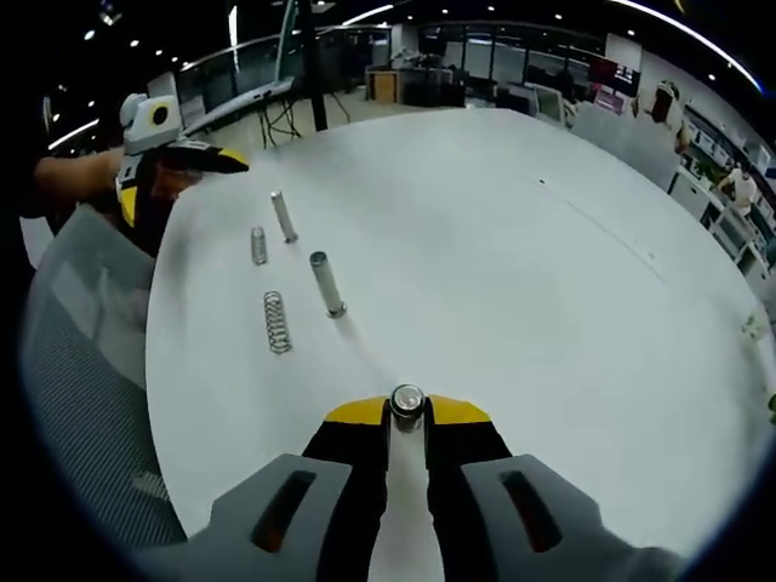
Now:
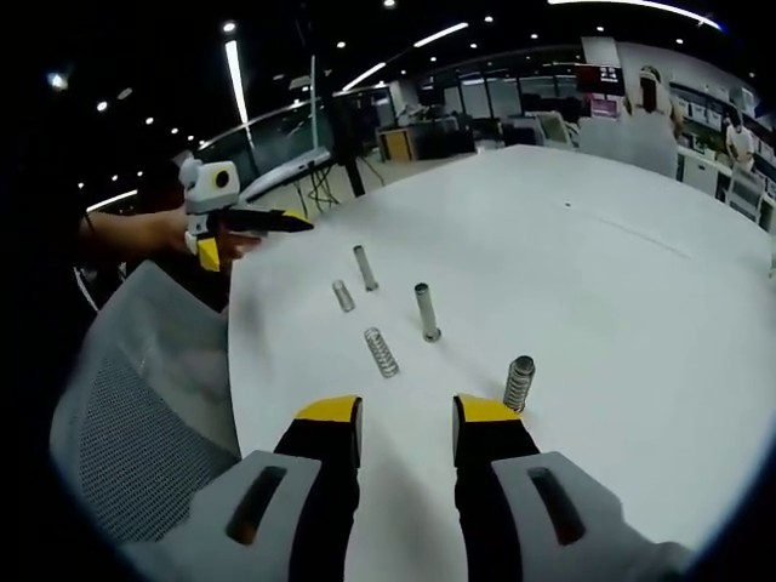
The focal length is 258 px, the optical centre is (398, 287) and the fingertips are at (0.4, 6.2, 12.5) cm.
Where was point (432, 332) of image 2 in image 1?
[335, 307]
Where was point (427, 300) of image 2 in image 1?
[326, 272]
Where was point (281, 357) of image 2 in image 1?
[189, 308]
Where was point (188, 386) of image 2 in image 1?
[109, 323]
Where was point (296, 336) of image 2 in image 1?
[206, 287]
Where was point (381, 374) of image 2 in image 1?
[270, 348]
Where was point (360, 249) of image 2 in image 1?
[280, 198]
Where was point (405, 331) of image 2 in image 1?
[310, 299]
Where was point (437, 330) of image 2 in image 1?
[342, 304]
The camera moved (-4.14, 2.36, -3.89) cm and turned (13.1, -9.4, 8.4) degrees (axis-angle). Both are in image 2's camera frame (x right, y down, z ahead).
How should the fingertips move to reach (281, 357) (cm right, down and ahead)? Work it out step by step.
Match in image 1: (189, 308)
Lens distortion: too large to triangulate
Estimated depth ~ 25.7 cm
Right of the camera ~ -12.9 cm
Down from the camera ~ 7.7 cm
Offset = (right, down, depth) - fingertips = (-12.9, 7.7, 25.7) - (0.4, 6.2, 12.5) = (-13.3, 1.5, 13.2) cm
Would closing now pinch that exact spot? no
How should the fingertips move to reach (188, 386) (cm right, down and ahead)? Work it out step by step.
Match in image 1: (109, 323)
Lens distortion: too large to triangulate
Estimated depth ~ 20.6 cm
Right of the camera ~ -24.2 cm
Down from the camera ~ 11.4 cm
Offset = (right, down, depth) - fingertips = (-24.2, 11.4, 20.6) - (0.4, 6.2, 12.5) = (-24.6, 5.2, 8.1) cm
Would closing now pinch that exact spot? no
